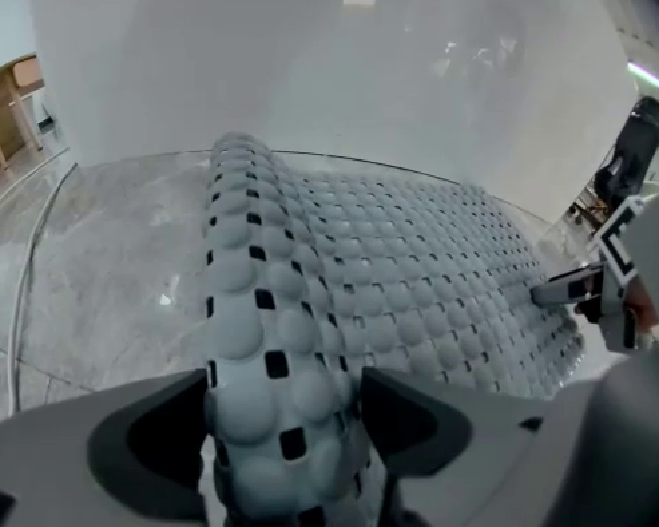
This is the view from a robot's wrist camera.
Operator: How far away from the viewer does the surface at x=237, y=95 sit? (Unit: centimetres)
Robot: 22.3 centimetres
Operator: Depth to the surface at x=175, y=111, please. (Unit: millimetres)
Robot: 211 millimetres
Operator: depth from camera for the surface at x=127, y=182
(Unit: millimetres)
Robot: 188 millimetres
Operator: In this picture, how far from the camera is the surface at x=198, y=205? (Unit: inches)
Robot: 7.4 inches
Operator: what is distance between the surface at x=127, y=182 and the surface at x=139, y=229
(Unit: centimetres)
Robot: 12.6 centimetres
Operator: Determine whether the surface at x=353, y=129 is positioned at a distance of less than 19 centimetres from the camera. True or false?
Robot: False
